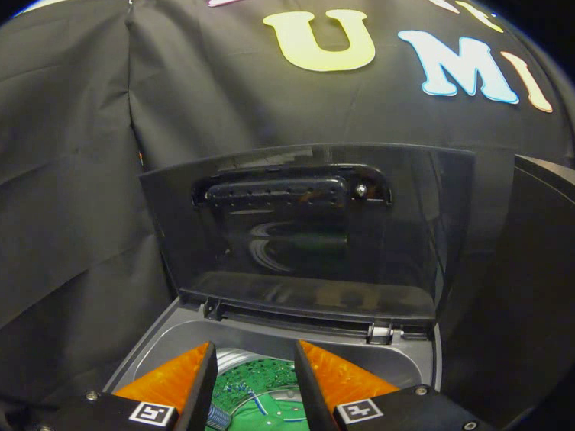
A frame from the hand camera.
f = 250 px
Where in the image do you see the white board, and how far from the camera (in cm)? White board not found.
Estimate depth: pixel (279, 94). Report lengths in cm. No need to be exact. Approx. 64 cm.
is pixel (162, 119) more distant from the lens than the washing machine near (160, 345)
(Y/N) Y.
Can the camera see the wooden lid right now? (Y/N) N.
Can the camera see the lid right now? (Y/N) Y.
